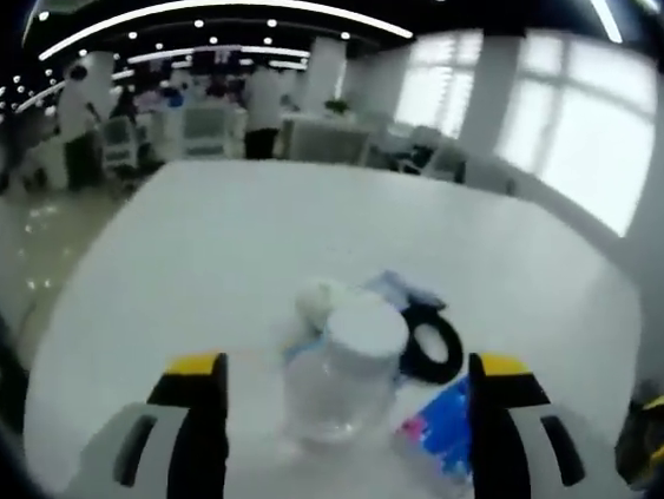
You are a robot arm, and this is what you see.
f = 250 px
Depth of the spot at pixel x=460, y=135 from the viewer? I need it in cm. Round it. 264 centimeters
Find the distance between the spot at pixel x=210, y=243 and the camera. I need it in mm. 278 millimeters
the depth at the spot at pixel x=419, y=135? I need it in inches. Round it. 95 inches
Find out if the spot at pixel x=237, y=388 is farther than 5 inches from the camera yes
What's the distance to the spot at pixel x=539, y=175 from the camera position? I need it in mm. 1809 millimeters
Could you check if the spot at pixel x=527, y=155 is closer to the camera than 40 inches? no
